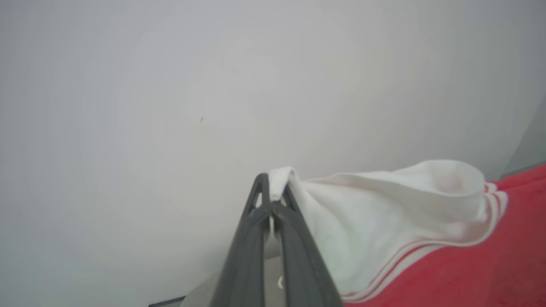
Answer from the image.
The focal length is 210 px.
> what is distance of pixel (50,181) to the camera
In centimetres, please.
42.6 centimetres
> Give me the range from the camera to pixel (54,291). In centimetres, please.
54.8 centimetres
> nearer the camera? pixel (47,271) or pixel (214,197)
pixel (214,197)
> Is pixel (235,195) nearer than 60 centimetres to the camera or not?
yep
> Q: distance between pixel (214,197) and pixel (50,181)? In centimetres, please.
34.9 centimetres
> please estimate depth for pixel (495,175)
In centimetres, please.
53.9 centimetres
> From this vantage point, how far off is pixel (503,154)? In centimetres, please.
50.0 centimetres
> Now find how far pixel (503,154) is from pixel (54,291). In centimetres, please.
127.1 centimetres
